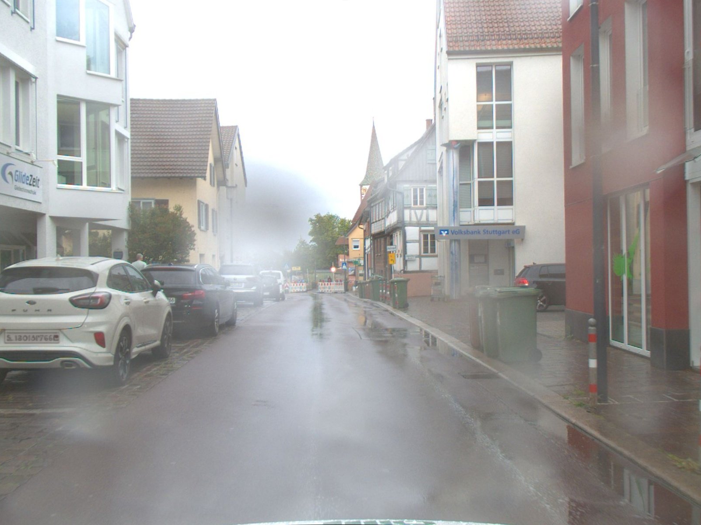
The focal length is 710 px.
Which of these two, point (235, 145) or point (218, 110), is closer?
point (218, 110)

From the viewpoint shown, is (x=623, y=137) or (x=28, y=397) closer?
(x=28, y=397)

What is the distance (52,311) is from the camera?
804 centimetres

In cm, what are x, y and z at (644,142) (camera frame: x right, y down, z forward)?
(423, -164, 1022)

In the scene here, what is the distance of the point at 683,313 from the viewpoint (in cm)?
949

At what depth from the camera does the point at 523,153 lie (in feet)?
89.5

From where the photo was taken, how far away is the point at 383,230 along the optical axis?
178ft

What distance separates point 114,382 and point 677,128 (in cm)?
782

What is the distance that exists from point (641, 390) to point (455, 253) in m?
19.5

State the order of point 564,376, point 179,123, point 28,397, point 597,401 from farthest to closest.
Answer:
point 179,123, point 564,376, point 28,397, point 597,401

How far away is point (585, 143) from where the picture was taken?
13.3 m

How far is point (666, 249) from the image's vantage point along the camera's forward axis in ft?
31.3

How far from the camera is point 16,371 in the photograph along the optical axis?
26.1 ft

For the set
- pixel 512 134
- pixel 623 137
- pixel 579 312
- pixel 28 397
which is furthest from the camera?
pixel 512 134

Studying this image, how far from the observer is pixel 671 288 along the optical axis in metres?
9.50

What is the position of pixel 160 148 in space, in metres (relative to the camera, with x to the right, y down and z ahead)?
(-10.76, -6.15, 39.77)

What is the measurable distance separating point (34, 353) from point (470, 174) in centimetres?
2266

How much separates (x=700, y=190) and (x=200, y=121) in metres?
35.6

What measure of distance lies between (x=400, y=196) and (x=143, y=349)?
3390 centimetres

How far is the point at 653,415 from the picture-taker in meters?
6.85

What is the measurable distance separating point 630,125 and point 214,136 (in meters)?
37.0

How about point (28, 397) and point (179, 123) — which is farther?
point (179, 123)

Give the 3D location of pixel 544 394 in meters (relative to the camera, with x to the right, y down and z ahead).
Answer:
(2.22, 1.44, 8.12)
